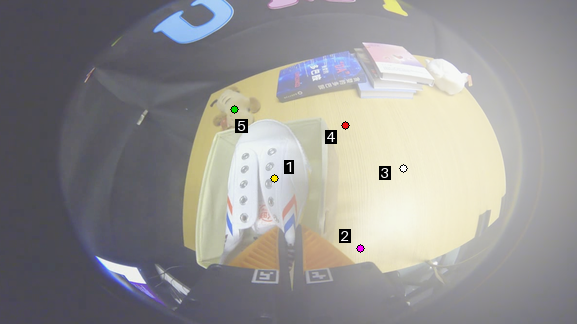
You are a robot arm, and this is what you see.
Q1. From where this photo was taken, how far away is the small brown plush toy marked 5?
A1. 18.8 inches

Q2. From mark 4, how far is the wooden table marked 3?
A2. 7.3 inches

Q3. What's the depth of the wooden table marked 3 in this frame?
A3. 10.8 inches

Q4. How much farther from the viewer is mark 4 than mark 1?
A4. 8.9 inches

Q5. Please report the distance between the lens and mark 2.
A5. 9.7 inches

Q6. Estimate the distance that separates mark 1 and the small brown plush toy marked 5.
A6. 17.0 inches

